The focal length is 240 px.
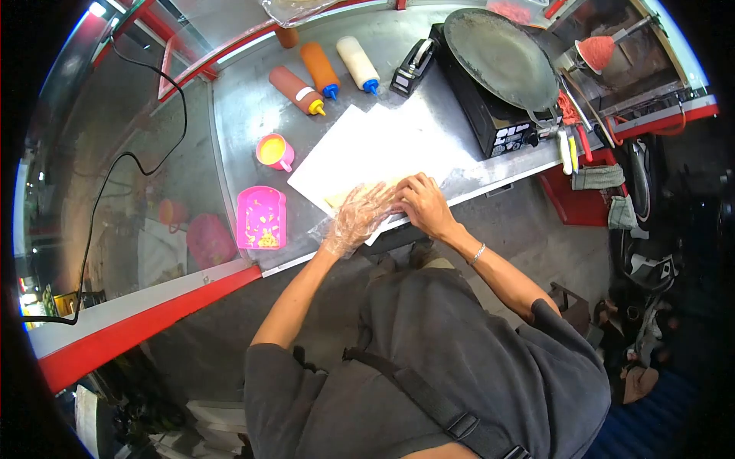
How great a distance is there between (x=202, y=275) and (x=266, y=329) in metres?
0.161

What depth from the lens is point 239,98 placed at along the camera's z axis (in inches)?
20.89

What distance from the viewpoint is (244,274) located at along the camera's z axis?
0.479m

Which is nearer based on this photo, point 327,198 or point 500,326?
point 500,326

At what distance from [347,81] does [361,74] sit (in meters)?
0.068

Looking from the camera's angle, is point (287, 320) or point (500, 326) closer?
point (500, 326)

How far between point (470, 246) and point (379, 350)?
0.257 meters

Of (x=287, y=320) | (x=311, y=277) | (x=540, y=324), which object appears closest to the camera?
(x=540, y=324)

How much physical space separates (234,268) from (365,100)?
1.706 ft

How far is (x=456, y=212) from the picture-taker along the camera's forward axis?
151.6cm

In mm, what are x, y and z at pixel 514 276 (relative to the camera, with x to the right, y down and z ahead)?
(257, 88, 379)

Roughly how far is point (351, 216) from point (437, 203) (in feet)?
0.590

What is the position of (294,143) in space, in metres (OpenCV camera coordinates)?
(-0.207, -0.220, 0.548)

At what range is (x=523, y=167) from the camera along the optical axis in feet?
1.856

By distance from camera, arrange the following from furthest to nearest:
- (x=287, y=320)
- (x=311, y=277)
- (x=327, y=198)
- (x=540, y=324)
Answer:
(x=327, y=198)
(x=311, y=277)
(x=287, y=320)
(x=540, y=324)

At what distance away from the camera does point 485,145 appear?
51.2cm

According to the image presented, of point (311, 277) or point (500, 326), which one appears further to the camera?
point (311, 277)

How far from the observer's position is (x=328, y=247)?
1.603ft

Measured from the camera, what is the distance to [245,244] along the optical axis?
1.780 ft

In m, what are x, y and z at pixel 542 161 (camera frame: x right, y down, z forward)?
(0.506, -0.208, 0.568)

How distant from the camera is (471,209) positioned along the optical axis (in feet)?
5.045

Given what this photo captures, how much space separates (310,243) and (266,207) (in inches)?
5.92

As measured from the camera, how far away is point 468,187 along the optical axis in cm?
56.2
